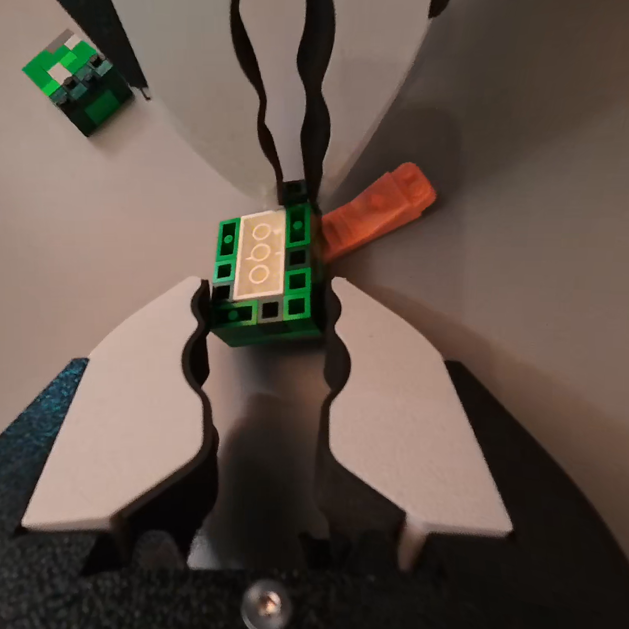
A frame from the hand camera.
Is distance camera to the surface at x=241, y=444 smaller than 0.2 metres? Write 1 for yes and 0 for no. 1
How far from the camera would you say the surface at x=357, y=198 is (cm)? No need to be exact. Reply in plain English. Relative to the camera, the surface at x=357, y=198 sits at a depth of 15 centimetres.
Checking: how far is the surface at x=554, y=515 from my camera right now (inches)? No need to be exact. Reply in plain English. The z-distance from the camera to the surface at x=554, y=515 is 3 inches.
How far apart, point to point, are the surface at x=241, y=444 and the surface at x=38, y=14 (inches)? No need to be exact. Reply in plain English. In the real scene, the surface at x=241, y=444 and the surface at x=38, y=14 are separated by 11 inches, point to point.
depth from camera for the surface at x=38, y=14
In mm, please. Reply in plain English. The surface at x=38, y=14 sits 235 millimetres from the camera.
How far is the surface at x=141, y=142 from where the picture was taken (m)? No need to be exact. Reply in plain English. The depth of the surface at x=141, y=142 is 0.19 metres.
